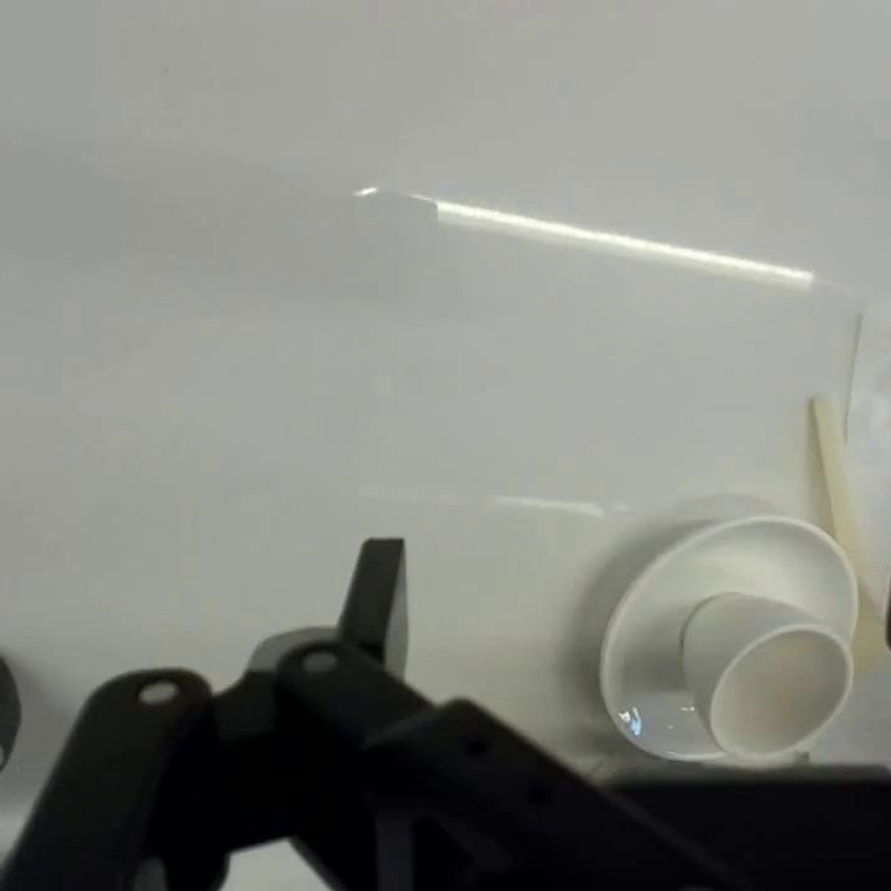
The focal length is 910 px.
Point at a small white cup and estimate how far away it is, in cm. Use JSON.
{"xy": [764, 676], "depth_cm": 34.5}
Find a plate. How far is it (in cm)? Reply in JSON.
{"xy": [658, 656], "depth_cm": 38.4}
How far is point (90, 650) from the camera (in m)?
0.322
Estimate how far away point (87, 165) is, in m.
0.268
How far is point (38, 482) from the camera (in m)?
0.298
